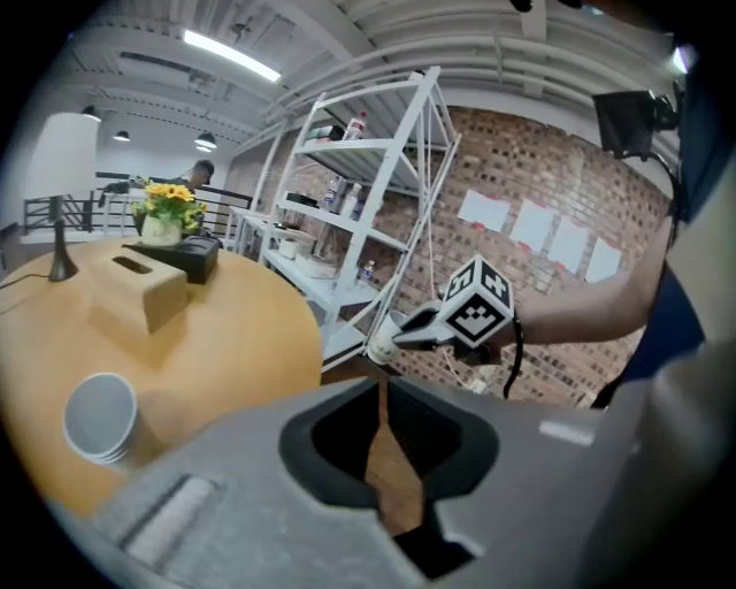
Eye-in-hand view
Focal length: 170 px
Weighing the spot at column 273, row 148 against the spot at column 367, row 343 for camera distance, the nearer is the spot at column 367, row 343.
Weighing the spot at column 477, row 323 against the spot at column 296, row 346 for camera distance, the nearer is the spot at column 477, row 323.
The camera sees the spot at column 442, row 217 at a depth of 42.2 inches.
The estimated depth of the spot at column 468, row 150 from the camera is 36.1 inches.
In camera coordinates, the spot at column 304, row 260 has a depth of 42.7 inches.
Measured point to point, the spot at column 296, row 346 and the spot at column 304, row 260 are 34.9 inches apart.
